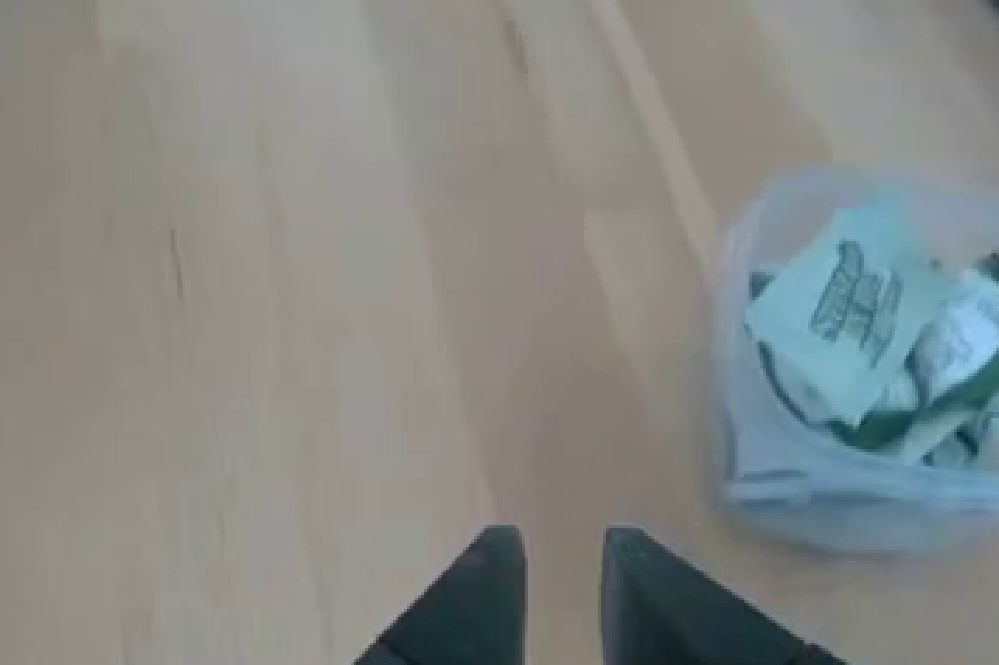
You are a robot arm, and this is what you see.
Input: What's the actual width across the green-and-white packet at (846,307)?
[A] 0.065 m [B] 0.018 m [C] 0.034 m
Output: C
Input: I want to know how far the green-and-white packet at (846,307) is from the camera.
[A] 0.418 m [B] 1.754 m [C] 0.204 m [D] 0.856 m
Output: C
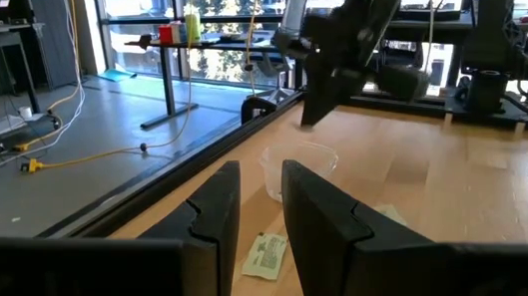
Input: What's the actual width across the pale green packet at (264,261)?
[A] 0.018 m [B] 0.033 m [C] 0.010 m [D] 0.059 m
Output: B
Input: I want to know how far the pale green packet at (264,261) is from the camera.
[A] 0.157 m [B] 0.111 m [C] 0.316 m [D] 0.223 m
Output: C
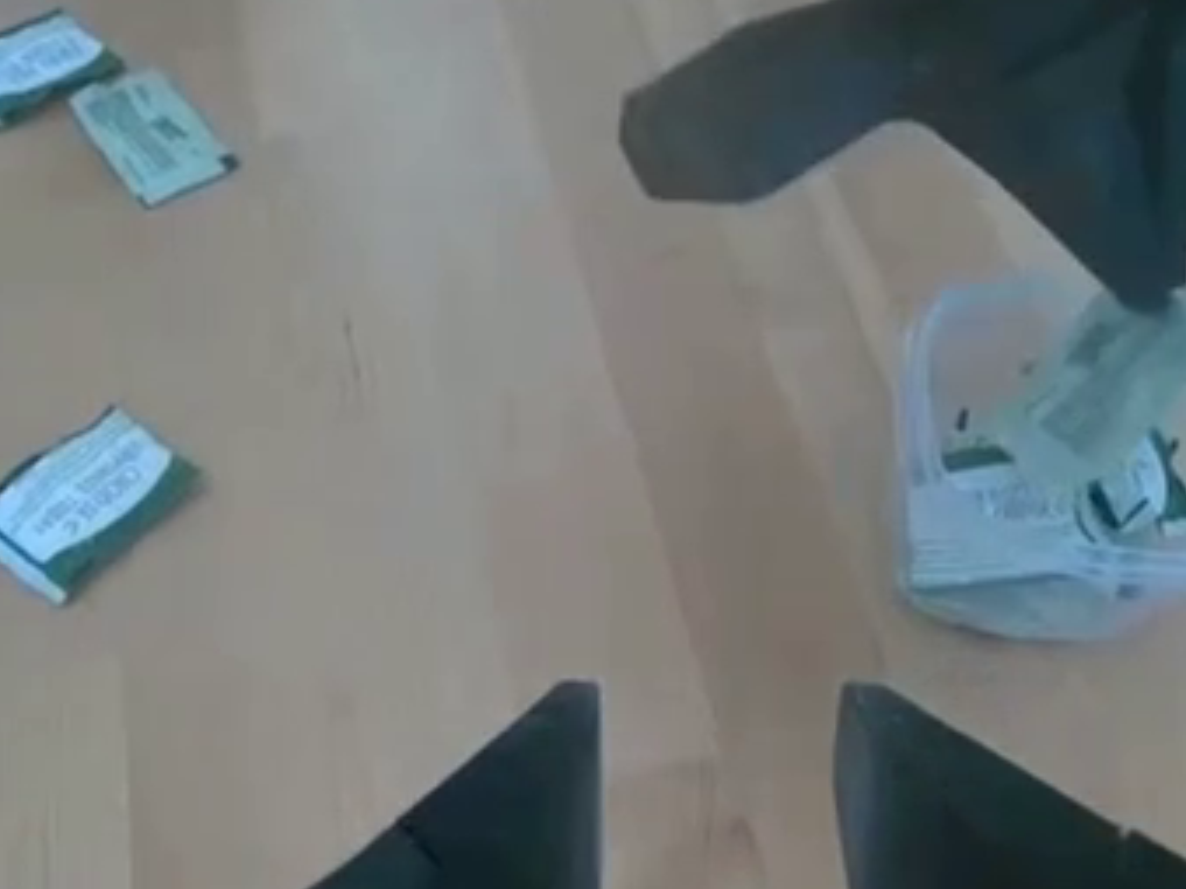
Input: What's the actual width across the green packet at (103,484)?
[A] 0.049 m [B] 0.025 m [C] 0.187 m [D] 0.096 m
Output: A
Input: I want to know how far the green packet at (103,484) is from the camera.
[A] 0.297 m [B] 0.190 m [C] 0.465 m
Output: A
